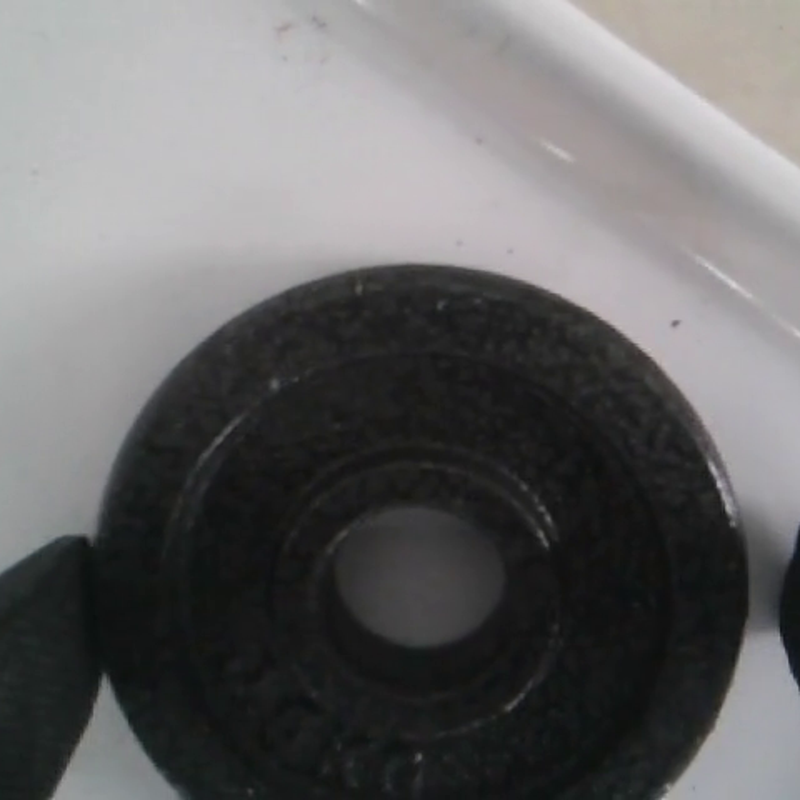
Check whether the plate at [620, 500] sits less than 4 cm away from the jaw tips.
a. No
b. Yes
b. Yes
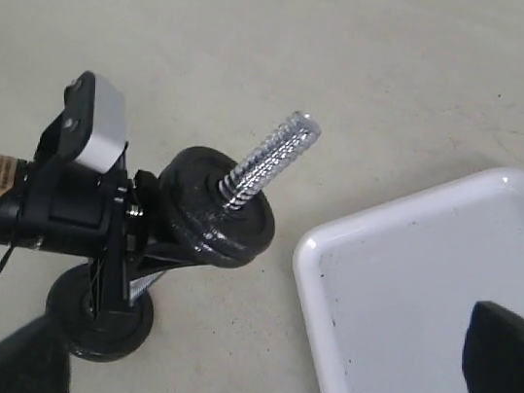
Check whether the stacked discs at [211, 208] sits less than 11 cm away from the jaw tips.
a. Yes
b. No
b. No
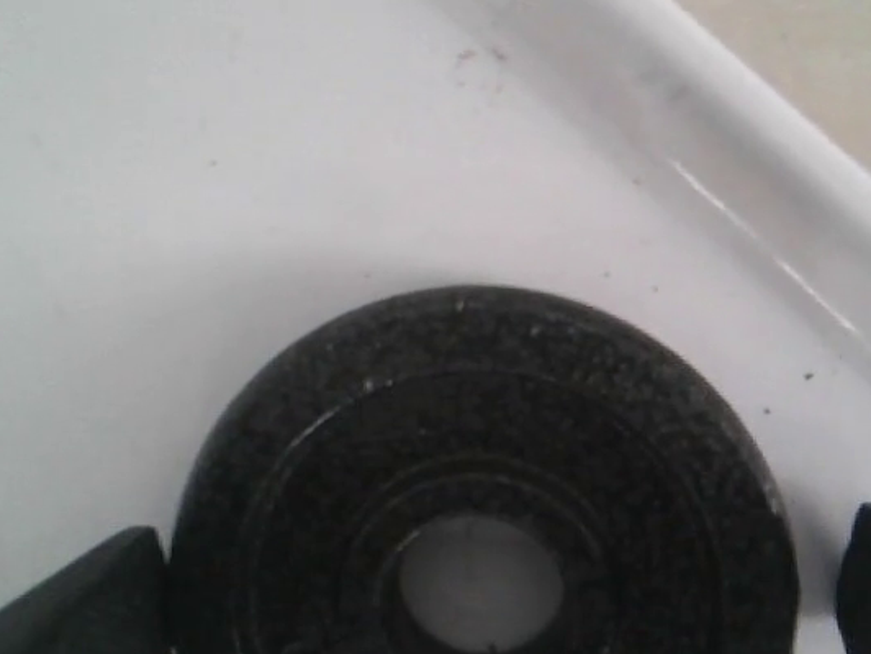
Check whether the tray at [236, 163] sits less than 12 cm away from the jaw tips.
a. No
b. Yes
b. Yes
